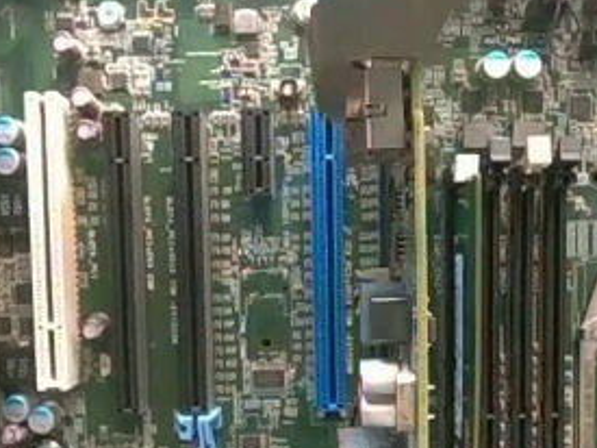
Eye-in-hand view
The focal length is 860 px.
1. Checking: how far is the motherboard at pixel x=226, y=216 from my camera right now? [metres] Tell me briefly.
Roughly 0.26 m from the viewpoint.
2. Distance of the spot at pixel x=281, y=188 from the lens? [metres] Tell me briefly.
0.26 m from the camera.
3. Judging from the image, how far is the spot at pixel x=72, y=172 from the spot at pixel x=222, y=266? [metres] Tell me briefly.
Roughly 0.05 m in a straight line.
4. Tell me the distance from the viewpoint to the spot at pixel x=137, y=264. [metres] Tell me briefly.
Estimated at 0.26 m.
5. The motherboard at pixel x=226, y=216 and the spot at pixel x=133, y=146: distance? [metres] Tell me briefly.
Roughly 0.03 m.
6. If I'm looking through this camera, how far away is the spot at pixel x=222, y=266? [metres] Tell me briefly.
It's 0.26 m away.
